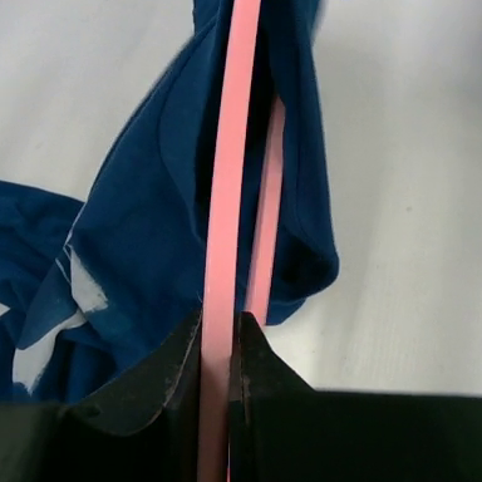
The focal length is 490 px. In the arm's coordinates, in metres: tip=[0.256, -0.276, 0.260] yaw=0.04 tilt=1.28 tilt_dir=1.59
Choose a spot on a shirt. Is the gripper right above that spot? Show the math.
Shirt: pixel (142, 245)
Where the gripper would land: (218, 320)
Gap right in the image ≈ -0.045 m
Gap up in the image ≈ 0.091 m
Image right, in the arm's axes = (cos(yaw), sin(yaw)) = (cos(0.04), sin(0.04)) = (0.999, 0.040)
Image up, in the arm's axes = (-sin(yaw), cos(yaw)) = (-0.040, 0.999)
Move = gap right × image right + gap up × image up = -0.045 × (0.999, 0.040) + 0.091 × (-0.040, 0.999) = (-0.049, 0.089) m
Target = tip + move = (0.256, -0.276) + (-0.049, 0.089) = (0.207, -0.187) m
Distance to move = √((-0.049)² + 0.089²) = 0.102 m
Lined up (within 0.02 m)? 0.102 ≥ 0.02, so no
